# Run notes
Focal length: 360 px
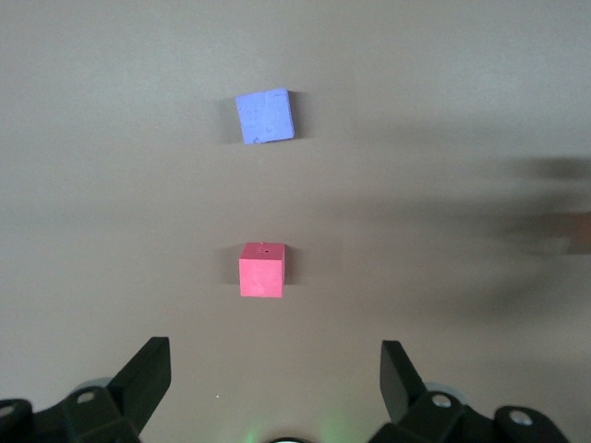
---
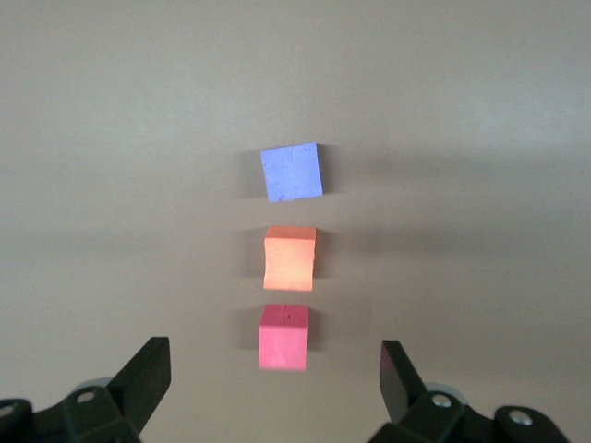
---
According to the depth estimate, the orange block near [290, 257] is 16.5 inches from the camera.
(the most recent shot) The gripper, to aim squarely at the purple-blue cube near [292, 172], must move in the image up.
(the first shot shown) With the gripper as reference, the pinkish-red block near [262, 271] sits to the left.
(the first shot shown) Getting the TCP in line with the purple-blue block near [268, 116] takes 1.1 inches left and 6.7 inches up.
